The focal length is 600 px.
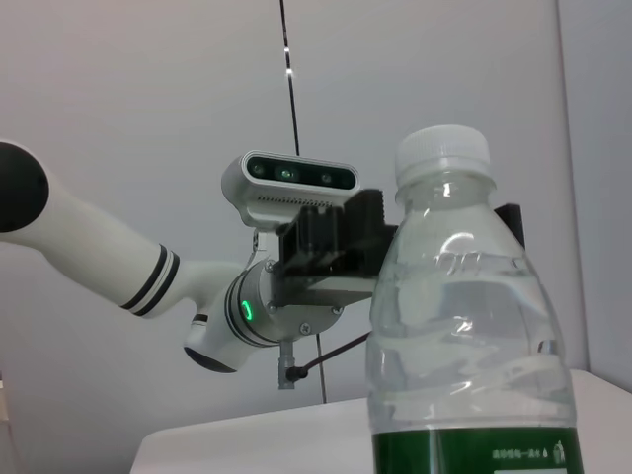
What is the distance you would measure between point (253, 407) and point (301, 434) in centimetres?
11.7

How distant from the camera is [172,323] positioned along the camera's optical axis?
0.776 meters

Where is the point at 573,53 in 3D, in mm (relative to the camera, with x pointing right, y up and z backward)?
(329, 243, -792)

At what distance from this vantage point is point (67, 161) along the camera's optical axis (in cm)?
75.2

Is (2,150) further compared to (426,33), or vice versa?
(426,33)

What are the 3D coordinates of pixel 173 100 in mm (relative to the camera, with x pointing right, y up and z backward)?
(-191, 177, -769)

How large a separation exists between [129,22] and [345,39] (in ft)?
0.895

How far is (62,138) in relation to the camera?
0.750m

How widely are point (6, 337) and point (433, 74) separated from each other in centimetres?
64.1

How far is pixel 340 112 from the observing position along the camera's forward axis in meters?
0.798

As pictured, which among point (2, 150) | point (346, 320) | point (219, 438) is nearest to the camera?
point (2, 150)

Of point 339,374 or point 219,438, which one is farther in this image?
point 339,374

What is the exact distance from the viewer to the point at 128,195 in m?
0.766

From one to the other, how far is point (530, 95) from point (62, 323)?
682 mm

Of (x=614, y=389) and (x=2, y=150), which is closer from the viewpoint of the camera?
(x=2, y=150)

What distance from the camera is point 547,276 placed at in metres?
0.840

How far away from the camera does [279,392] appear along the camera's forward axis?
808 mm

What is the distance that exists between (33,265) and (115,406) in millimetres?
206

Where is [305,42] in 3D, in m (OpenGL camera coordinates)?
(-0.022, 0.256, -0.785)

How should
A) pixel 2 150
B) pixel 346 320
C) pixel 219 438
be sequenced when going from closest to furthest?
1. pixel 2 150
2. pixel 219 438
3. pixel 346 320

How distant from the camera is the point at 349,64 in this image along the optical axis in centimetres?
79.4

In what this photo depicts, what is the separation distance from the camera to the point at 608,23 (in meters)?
0.715

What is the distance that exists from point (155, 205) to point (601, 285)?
591mm
